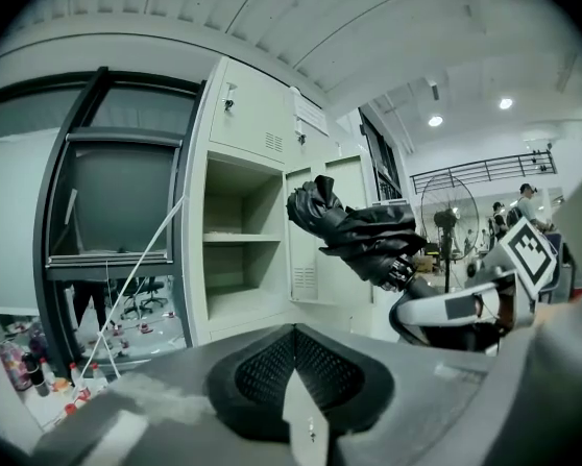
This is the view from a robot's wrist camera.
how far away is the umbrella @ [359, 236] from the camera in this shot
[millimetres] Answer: 180 millimetres
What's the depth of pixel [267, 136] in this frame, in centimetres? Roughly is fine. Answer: 48 centimetres
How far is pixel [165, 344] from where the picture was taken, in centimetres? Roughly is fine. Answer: 91 centimetres
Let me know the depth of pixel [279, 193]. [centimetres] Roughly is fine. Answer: 55 centimetres
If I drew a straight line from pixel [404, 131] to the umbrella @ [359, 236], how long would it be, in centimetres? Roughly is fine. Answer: 590 centimetres
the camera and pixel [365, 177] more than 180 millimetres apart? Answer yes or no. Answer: Yes
